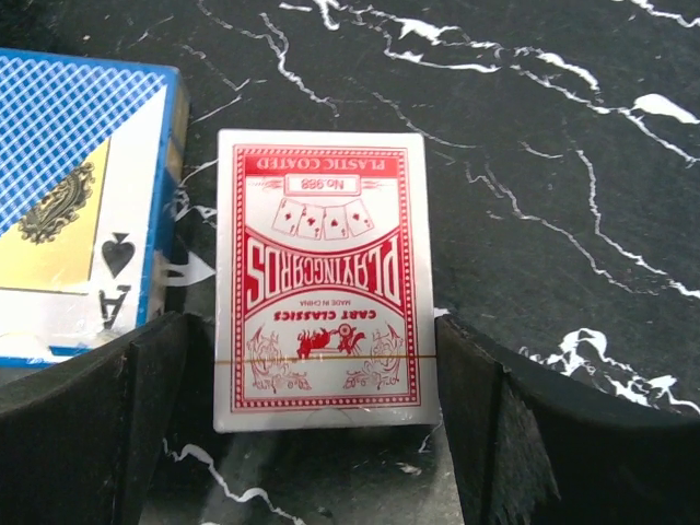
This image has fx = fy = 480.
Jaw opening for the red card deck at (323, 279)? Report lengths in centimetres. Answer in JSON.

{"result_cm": 6.4}

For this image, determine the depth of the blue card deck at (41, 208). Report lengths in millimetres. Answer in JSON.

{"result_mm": 133}

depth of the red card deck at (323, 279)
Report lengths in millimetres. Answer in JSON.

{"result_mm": 140}

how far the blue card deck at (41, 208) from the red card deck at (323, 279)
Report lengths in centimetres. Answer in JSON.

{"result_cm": 8.3}

